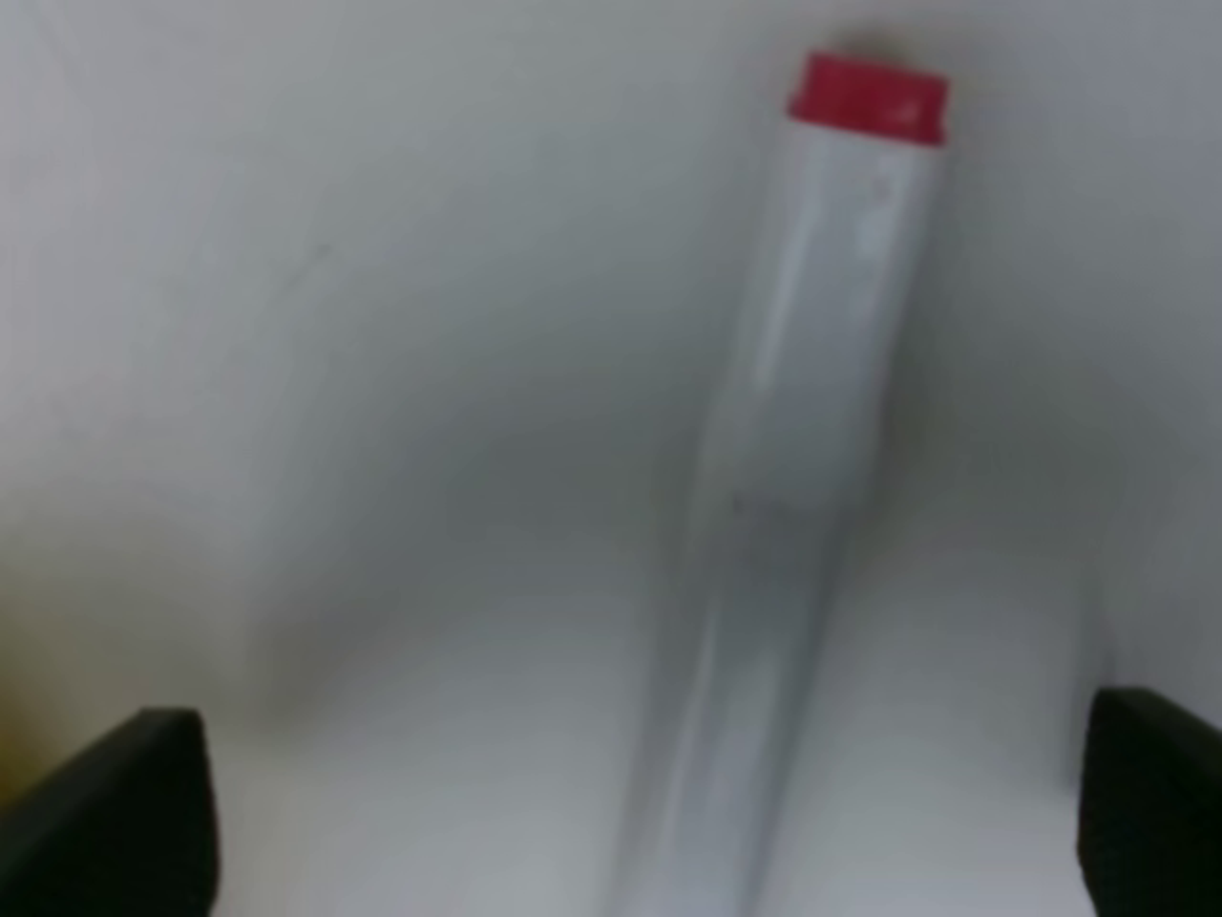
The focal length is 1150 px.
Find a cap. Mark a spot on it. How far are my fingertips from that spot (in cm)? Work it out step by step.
Where the fingertips would meet: pixel (658, 762), depth ≈ 12.0 cm
Cap: pixel (892, 104), depth ≈ 10.8 cm
Forward = object depth - fingertip depth = 10.8 - 12.0 = -1.2 cm
Right of the fingertips ≈ 2.1 cm
Down from the fingertips ≈ -6.4 cm
Distance = √(forward² + right² + down²) = √((-1.2)² + 2.1² + (-6.4)²) = 6.8 cm
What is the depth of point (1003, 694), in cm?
13.8
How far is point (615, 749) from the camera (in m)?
0.143
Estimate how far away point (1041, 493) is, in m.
0.129
